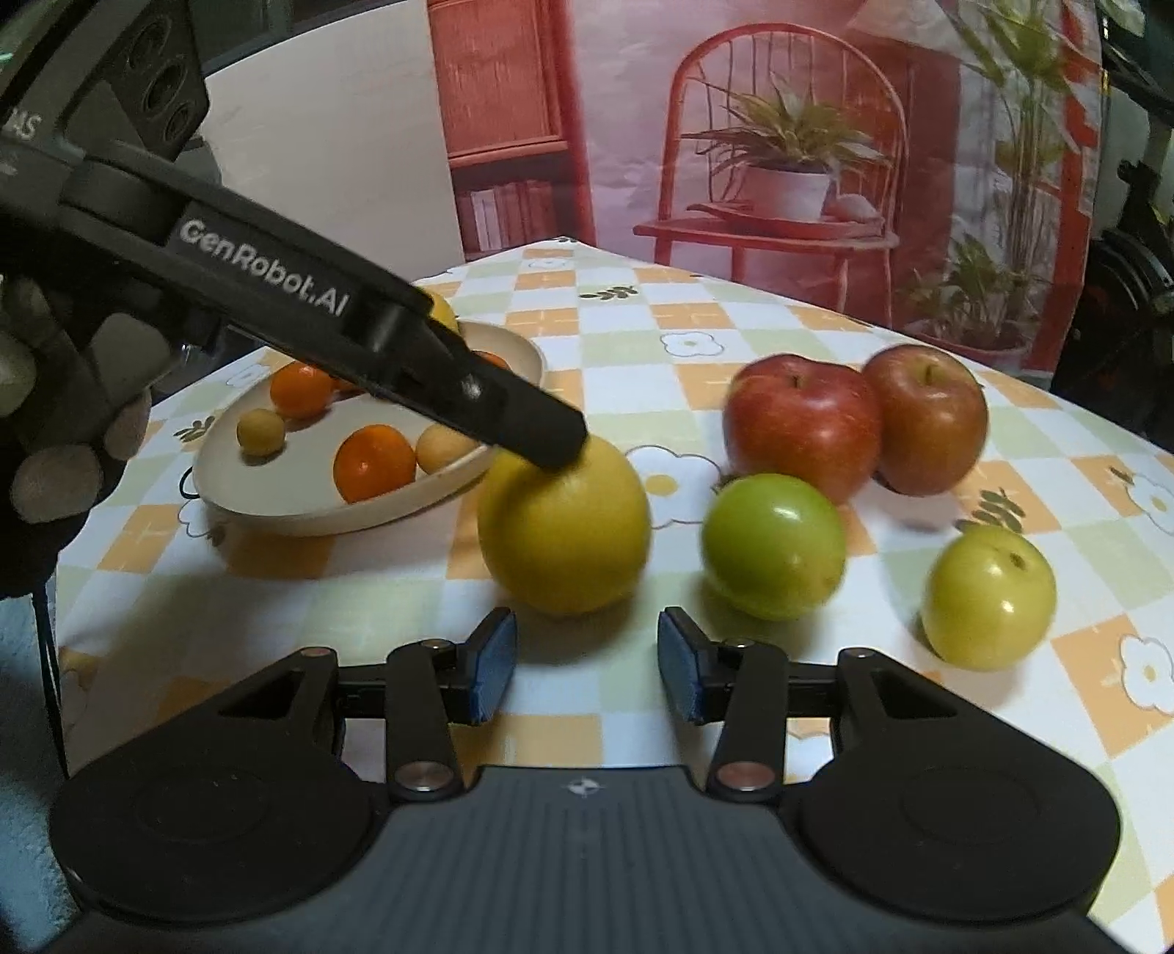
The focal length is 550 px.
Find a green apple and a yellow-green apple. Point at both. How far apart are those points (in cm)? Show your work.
Green apple: pixel (770, 547), depth ≈ 14.7 cm
Yellow-green apple: pixel (987, 597), depth ≈ 12.2 cm
Gap in the image plane ≈ 6.4 cm
Depth gap = 14.7 - 12.2 = 2.5 cm
Distance = √(gap in the image plane² + depth gap²) = √(6.4² + 2.5²) = 6.9 cm
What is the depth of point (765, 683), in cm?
8.1
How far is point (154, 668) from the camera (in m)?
0.16
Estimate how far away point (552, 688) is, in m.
0.16
